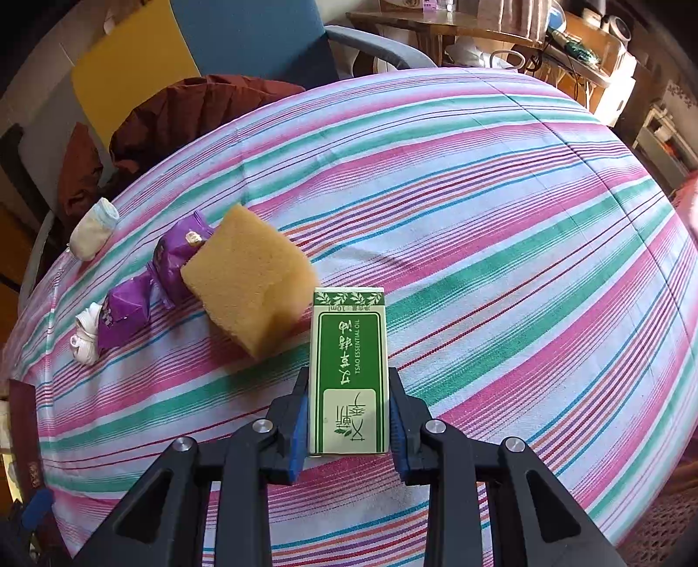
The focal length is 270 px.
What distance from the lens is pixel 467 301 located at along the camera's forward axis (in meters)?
0.138

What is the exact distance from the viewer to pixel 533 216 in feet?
0.502

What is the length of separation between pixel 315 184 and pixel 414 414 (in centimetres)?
16.6

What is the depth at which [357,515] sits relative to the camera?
0.336ft

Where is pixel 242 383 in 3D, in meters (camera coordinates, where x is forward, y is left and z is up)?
(0.138, 0.058, -0.044)

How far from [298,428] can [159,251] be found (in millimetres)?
150

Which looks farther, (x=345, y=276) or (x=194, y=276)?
(x=345, y=276)

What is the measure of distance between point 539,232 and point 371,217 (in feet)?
0.394

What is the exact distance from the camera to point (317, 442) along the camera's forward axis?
0.091 meters

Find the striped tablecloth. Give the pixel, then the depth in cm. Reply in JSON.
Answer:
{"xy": [480, 217], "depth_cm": 15.8}

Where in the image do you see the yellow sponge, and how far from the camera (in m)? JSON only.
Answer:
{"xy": [248, 279], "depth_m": 0.121}

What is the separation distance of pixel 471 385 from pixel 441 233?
9.3 cm

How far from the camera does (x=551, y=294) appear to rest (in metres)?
0.131

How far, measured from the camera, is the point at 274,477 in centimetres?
6.5

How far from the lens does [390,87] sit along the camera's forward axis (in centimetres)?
23.6

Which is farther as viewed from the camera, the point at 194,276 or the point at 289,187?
the point at 289,187

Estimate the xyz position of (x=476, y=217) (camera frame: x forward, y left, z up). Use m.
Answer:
(0.158, -0.087, 0.059)

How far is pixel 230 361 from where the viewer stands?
0.472 ft
